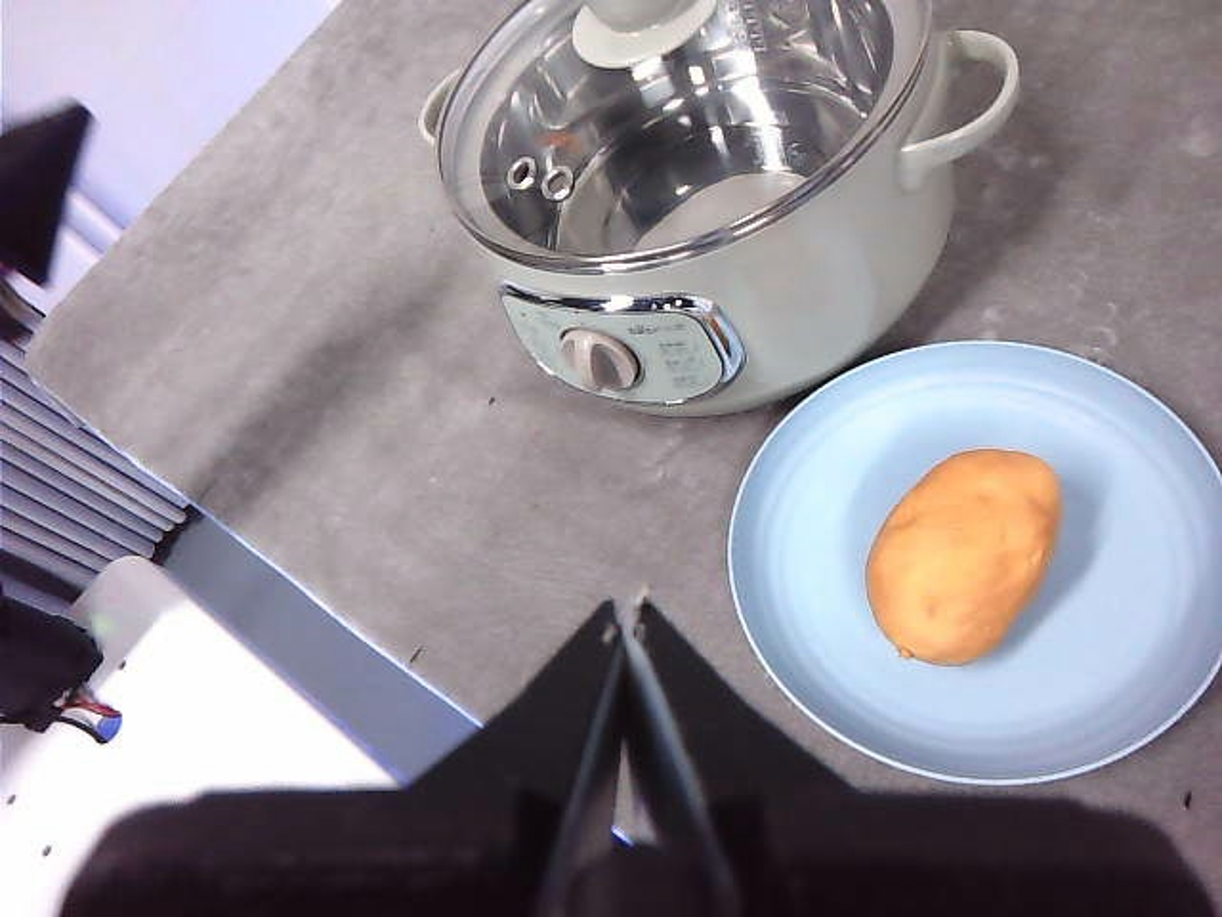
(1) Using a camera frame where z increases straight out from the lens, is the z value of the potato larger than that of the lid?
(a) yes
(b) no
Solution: b
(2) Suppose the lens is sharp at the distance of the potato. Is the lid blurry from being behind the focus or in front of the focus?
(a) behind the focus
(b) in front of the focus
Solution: a
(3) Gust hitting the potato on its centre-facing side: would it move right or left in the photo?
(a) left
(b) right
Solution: b
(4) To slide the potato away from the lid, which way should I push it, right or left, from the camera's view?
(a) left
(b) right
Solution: b
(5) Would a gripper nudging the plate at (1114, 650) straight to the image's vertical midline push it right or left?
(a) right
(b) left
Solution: b
